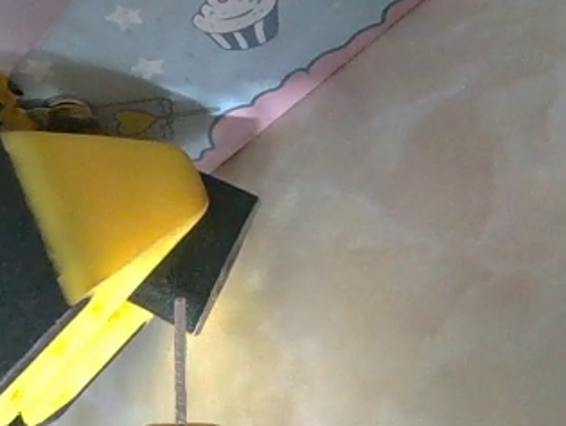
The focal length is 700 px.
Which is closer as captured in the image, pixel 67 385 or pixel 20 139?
pixel 20 139

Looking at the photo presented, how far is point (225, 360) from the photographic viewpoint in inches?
6.22

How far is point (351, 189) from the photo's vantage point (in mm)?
143

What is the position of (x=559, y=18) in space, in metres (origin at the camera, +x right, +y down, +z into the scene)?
(0.044, -0.031, 0.119)

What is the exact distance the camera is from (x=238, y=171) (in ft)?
0.569

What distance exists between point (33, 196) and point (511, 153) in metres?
0.080

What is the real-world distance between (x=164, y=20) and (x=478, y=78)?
0.186 ft

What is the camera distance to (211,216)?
0.488ft

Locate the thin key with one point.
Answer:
(180, 369)

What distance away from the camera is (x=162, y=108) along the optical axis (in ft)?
0.494

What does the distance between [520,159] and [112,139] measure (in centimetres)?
7.2

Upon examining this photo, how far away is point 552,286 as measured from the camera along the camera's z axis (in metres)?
0.108

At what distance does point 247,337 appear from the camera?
15.4 centimetres

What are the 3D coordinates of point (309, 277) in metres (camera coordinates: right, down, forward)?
(0.005, 0.013, 0.145)

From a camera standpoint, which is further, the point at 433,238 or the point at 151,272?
the point at 151,272

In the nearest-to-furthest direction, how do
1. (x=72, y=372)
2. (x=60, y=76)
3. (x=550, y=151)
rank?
(x=550, y=151) < (x=60, y=76) < (x=72, y=372)

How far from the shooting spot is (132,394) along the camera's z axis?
18.2 cm
